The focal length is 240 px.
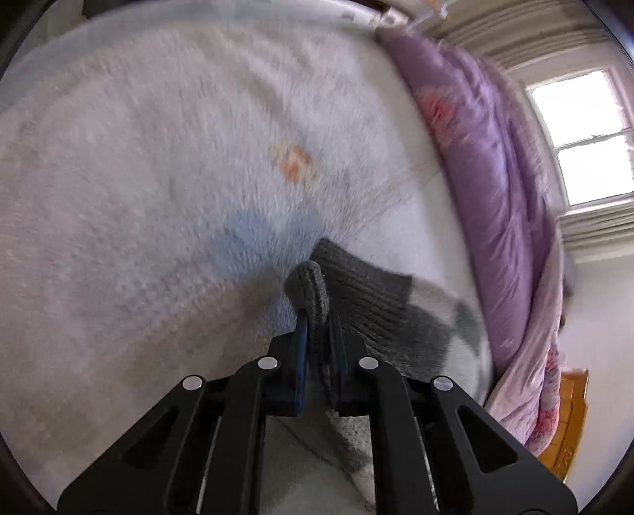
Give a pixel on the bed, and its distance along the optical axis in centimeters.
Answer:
(159, 159), 10.7 centimeters

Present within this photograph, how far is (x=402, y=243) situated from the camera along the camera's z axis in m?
0.219

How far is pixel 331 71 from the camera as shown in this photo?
18.9 cm

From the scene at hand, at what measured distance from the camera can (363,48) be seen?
0.753 feet

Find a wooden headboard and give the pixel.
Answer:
(571,428)

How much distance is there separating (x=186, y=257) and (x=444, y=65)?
15.59 inches

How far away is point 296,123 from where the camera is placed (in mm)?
160

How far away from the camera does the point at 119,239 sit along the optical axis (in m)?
0.094

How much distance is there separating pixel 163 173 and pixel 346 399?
0.449 feet

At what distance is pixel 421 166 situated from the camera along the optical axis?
0.257m

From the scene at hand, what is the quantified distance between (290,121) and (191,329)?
152 millimetres

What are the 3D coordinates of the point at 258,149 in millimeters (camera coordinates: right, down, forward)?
(-38, -67, 142)

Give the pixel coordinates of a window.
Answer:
(583, 139)

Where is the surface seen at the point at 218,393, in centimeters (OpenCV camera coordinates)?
(-3.3, 4.6, 6.5)

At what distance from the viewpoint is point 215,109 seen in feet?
0.414

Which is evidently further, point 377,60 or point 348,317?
point 377,60

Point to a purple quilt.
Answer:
(495,206)

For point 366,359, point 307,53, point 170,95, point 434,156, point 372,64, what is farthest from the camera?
point 434,156

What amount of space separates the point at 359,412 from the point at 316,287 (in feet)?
0.216

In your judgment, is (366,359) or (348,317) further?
(348,317)

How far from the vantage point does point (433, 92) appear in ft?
0.812
